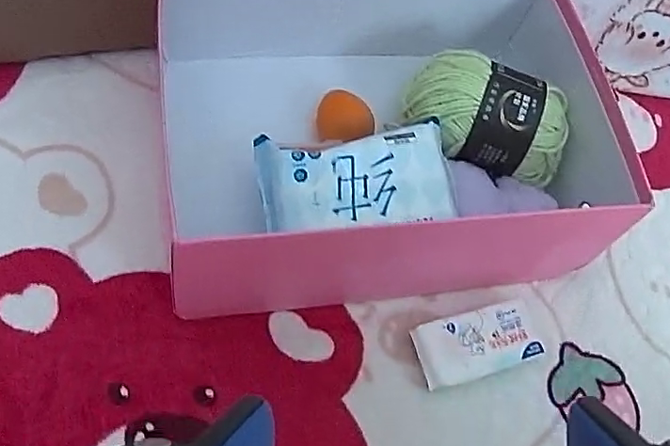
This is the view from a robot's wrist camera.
To drag a cursor across this photo from the tissue pack to the small white packet located at 477,342, which way would you move the mouse, right or left?
Answer:
right
If you traced a finger across the picture starting from its right side, would it hit the orange sponge after the small white packet located at 477,342?
Answer:
yes
